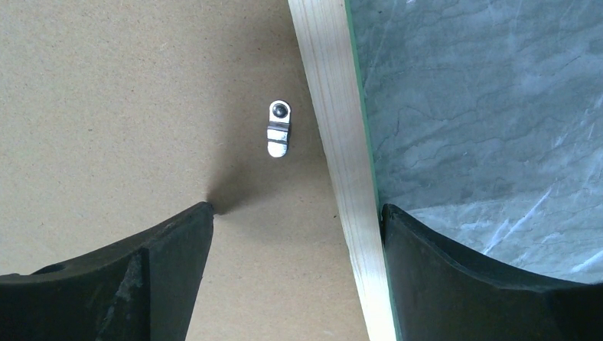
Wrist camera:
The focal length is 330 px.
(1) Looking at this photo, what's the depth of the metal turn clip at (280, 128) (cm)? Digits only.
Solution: 13.3
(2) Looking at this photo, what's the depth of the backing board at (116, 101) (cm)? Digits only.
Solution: 13.7
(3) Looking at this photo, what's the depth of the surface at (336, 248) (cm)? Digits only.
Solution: 16.6
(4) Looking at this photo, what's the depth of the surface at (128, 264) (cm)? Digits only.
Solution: 8.2
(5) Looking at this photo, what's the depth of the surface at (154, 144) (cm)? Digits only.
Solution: 14.6
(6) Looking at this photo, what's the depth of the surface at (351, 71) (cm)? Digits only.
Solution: 11.3
